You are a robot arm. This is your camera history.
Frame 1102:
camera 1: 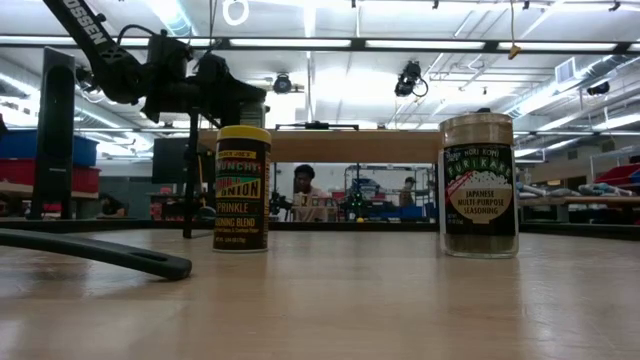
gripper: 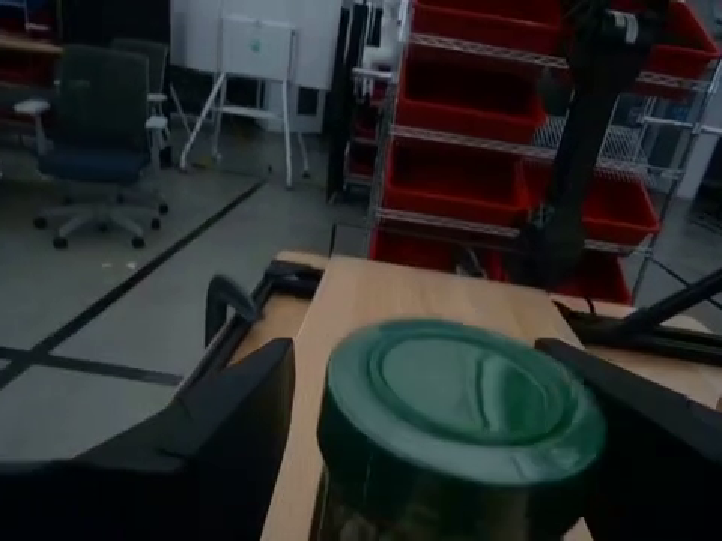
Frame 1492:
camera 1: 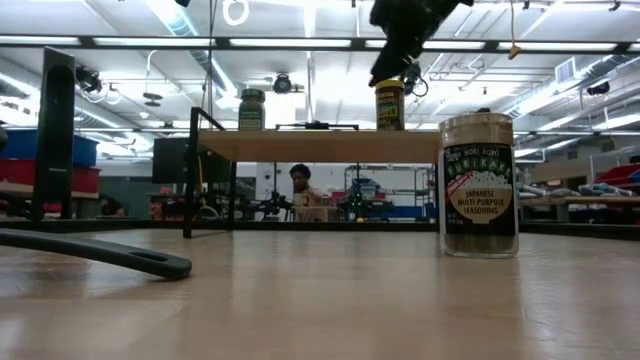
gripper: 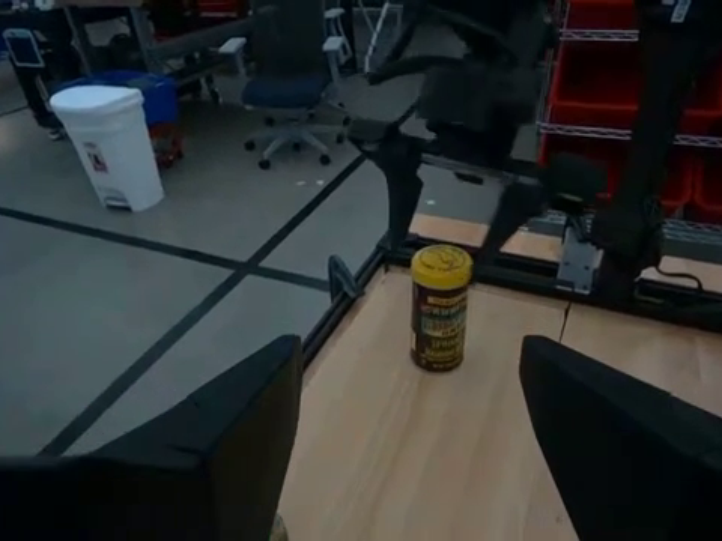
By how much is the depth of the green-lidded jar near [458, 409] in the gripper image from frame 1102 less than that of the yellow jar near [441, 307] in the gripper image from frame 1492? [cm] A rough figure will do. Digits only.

33

